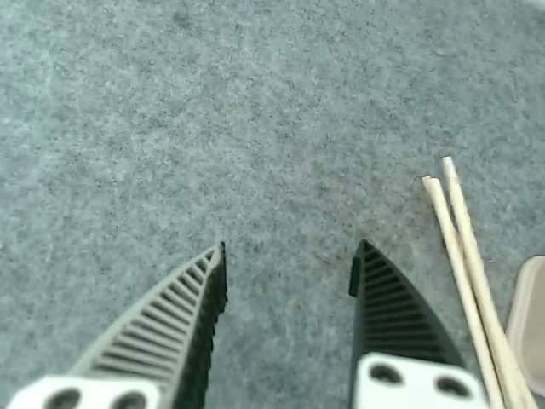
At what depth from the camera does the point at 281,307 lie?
161mm

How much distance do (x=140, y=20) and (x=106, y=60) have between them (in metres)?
0.03

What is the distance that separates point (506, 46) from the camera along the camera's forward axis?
0.815 feet

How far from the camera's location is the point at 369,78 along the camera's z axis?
0.694ft

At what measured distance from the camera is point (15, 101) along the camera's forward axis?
16.1 cm

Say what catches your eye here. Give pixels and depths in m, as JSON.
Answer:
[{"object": "basket", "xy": [530, 324], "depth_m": 0.185}]

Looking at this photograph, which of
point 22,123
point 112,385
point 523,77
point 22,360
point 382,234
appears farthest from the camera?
point 523,77

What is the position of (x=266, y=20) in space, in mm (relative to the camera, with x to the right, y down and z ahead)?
(-3, -100, 207)

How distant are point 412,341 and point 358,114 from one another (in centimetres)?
14.1

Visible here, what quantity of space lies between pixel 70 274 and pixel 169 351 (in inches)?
3.18

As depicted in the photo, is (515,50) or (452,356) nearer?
(452,356)

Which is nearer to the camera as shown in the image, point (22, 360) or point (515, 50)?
point (22, 360)

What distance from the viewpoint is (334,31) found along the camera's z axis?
216mm

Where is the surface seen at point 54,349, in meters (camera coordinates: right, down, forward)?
(-0.077, 0.051, 0.137)

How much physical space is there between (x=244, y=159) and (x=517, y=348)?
155 mm

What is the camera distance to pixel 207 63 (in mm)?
189

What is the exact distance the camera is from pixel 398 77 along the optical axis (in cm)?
21.7

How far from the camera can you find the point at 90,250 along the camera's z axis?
0.492ft
